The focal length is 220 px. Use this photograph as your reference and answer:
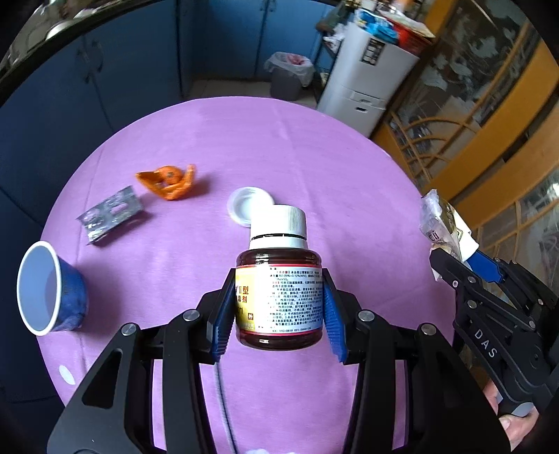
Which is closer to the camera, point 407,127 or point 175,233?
point 175,233

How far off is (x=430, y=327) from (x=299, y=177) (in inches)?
7.87

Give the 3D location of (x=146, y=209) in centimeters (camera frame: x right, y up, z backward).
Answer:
(-13.3, 1.5, -18.5)

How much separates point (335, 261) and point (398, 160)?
1.044 metres

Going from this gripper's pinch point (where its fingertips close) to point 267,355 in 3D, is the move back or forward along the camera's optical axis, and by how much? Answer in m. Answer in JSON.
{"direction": "forward", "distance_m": 0.020}

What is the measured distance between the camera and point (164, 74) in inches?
28.24

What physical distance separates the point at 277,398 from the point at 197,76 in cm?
174.6

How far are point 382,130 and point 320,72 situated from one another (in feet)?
2.022

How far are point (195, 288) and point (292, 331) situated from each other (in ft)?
0.365

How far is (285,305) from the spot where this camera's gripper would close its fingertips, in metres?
0.045

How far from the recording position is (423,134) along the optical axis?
30.66 inches

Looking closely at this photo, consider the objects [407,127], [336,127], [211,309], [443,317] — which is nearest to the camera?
[211,309]

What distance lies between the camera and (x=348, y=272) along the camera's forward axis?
19.5cm

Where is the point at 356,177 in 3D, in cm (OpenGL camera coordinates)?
(9.7, 5.8, -25.1)

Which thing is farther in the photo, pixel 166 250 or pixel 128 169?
pixel 128 169

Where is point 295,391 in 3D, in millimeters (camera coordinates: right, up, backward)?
(14, -140, -139)

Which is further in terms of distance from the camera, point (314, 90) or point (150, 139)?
point (314, 90)

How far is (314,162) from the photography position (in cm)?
24.8

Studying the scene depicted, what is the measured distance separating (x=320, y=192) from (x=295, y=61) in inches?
54.35

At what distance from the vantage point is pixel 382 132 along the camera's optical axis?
1082 millimetres

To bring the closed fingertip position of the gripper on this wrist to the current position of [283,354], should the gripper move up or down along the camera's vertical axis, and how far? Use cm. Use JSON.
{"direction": "down", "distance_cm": 7.2}

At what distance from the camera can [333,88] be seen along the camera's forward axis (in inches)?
35.32

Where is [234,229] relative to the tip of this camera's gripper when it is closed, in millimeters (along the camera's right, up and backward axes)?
(-40, 30, -63)

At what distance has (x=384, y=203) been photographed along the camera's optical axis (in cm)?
24.2

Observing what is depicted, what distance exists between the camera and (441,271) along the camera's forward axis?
0.129 meters

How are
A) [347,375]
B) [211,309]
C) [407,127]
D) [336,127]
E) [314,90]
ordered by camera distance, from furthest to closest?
[314,90] → [407,127] → [336,127] → [347,375] → [211,309]

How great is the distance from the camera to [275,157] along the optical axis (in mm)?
241
